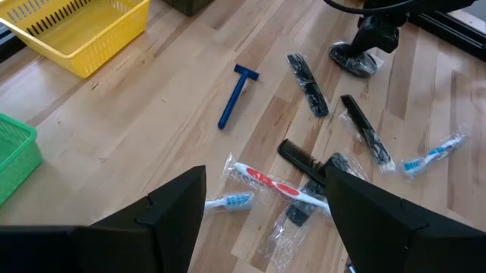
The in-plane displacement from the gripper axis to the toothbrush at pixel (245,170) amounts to 0.009 m left and 0.088 m down.
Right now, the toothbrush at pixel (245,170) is 0.204 m from the gripper tips.
